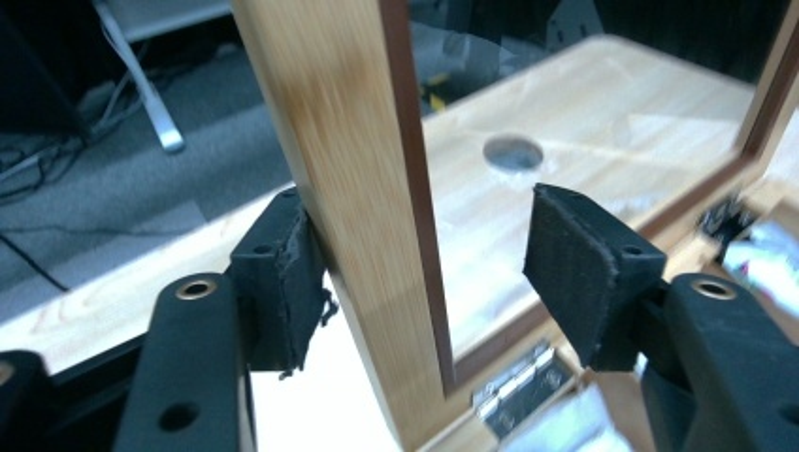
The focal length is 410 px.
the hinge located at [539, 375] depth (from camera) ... 15 cm.
